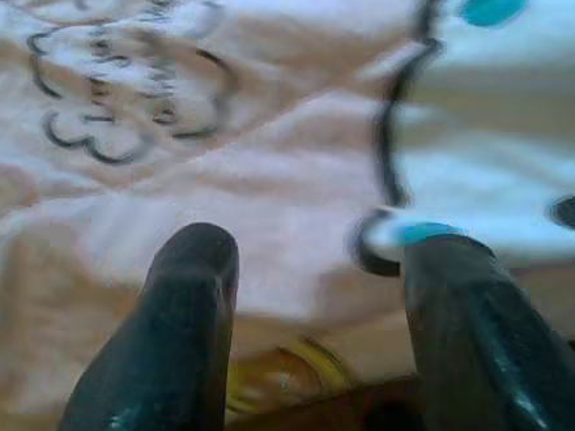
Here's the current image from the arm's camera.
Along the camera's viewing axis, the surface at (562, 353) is 6.3 cm out.
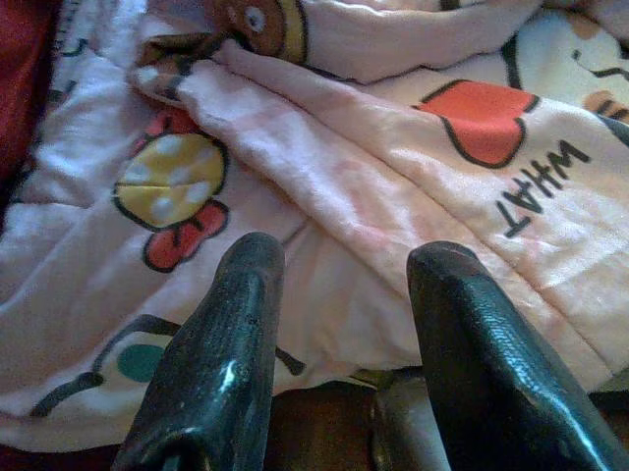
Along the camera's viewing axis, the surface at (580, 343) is 20.9 cm out.
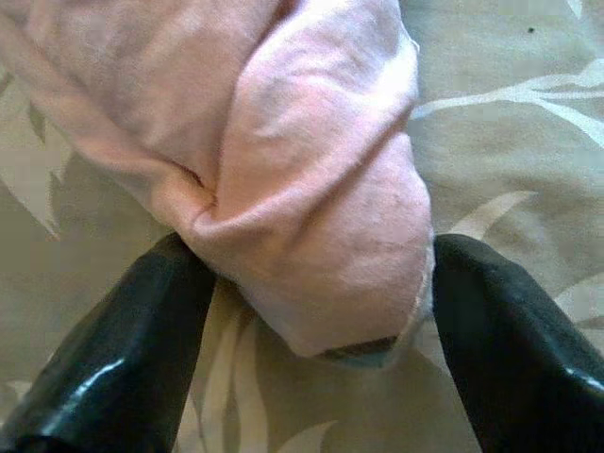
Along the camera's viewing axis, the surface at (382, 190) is 7.0 cm out.
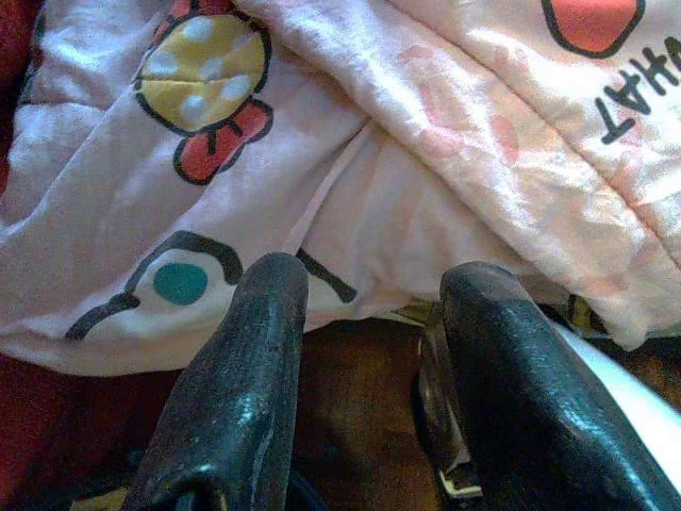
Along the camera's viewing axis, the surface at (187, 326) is 23.4 cm out.
